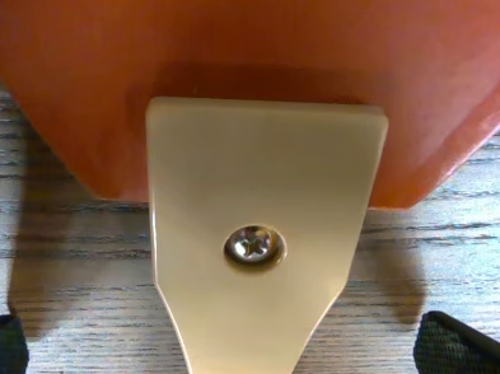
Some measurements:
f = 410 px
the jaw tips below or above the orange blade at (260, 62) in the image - Below
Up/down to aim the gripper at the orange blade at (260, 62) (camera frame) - Up
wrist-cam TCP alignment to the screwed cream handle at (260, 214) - Right 7 millimeters; up 41 millimeters
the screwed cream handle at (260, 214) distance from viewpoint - 64 millimeters
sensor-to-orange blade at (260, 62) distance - 56 millimeters
